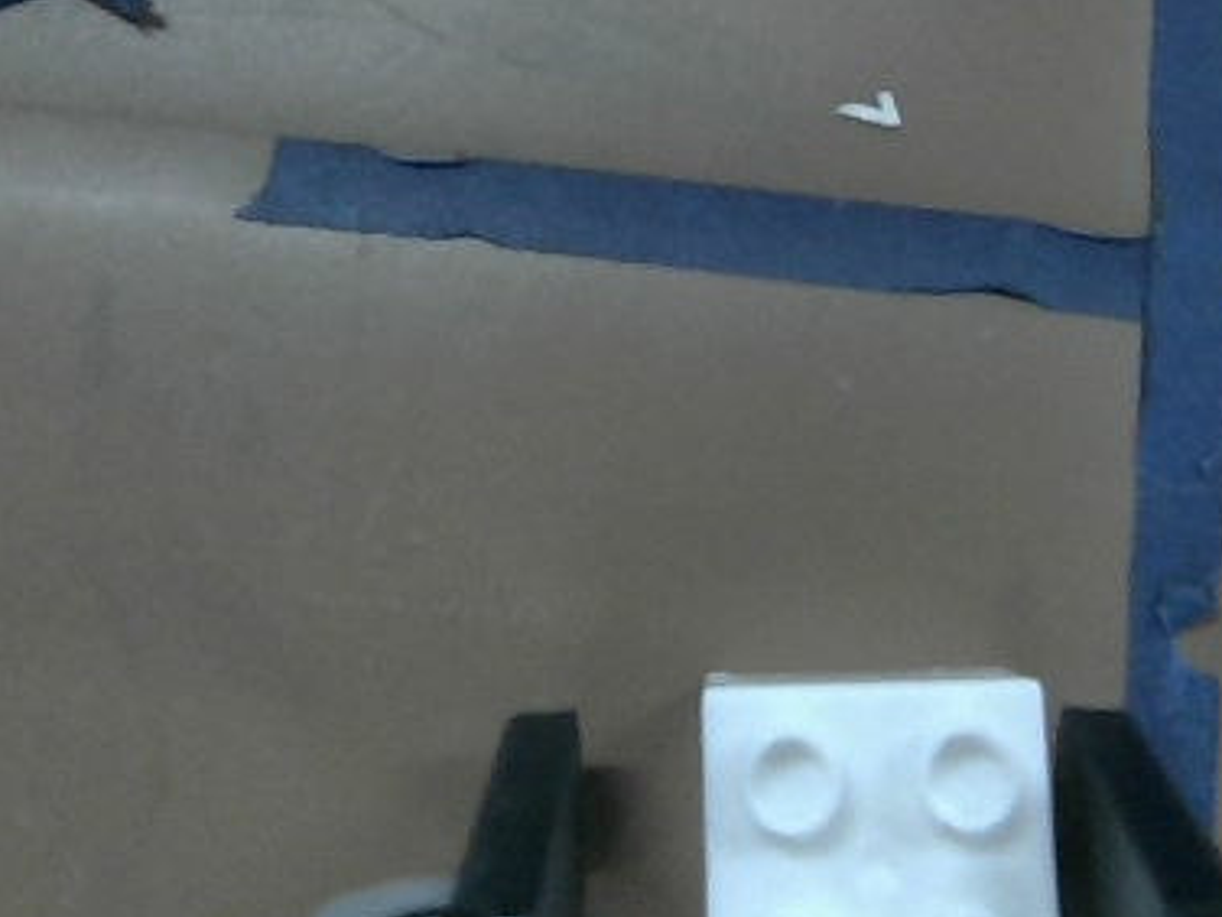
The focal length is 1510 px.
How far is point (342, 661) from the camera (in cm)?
16.0
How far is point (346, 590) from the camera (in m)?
0.161
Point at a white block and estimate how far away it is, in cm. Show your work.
Location: (882, 902)
Endpoints: (711, 857), (1052, 853)
Size in pixels = sqrt((1052 - 711)^2 + (857 - 853)^2) = 341 px
Physical size: about 3.1 cm
Distance from the camera = focal length * physical size / size in pixels = 1510 * 3.1 / 341 = 13.7 cm
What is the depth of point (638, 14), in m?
0.175
